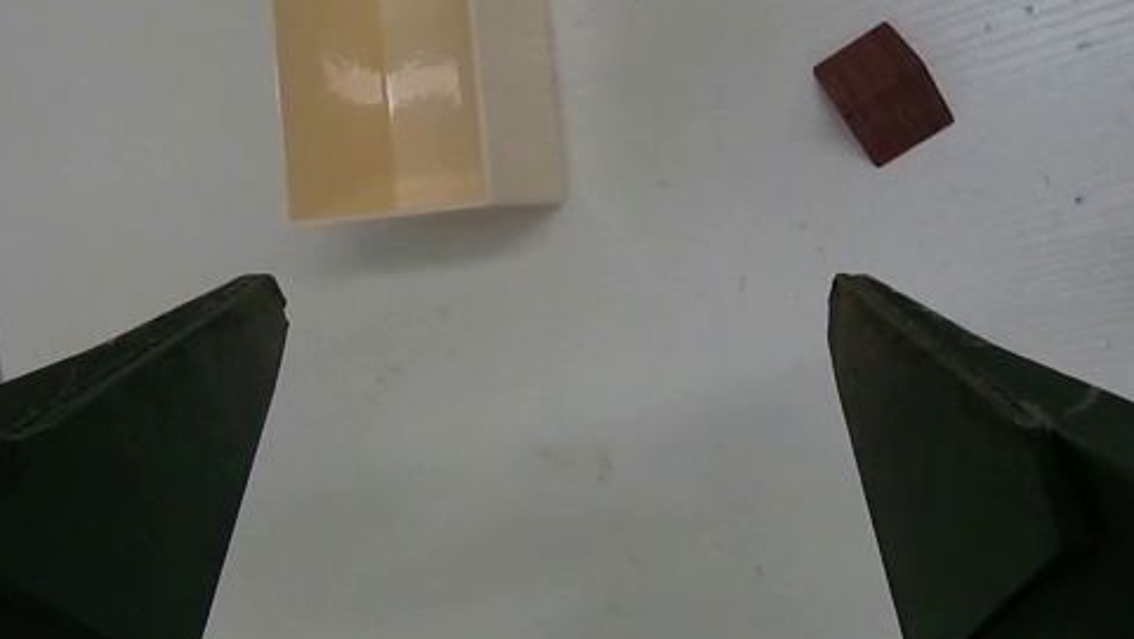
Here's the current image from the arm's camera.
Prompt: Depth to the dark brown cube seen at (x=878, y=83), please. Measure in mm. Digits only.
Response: 293

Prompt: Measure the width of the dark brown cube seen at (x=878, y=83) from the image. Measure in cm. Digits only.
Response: 2.9

